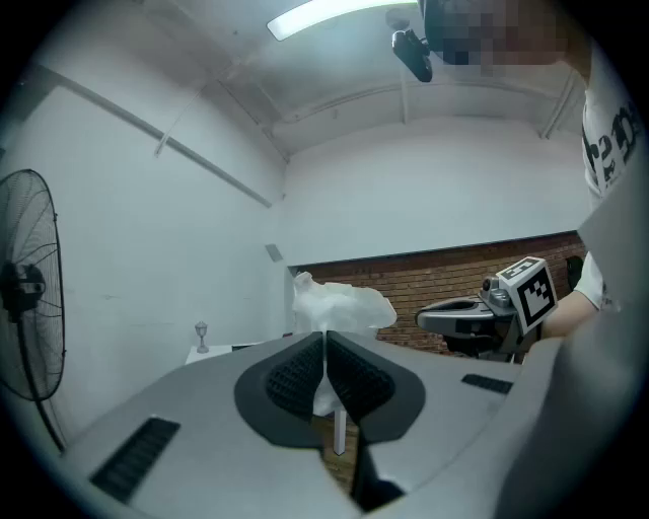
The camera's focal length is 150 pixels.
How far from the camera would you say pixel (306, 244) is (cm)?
Approx. 181.0 centimetres.
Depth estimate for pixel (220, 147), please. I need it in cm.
Approx. 115.8 centimetres.
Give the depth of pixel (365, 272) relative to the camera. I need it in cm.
Approx. 167.6 centimetres.
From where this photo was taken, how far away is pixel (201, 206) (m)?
Approx. 1.074 metres.
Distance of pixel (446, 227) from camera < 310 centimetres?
Yes.
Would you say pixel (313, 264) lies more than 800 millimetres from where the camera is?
Yes.
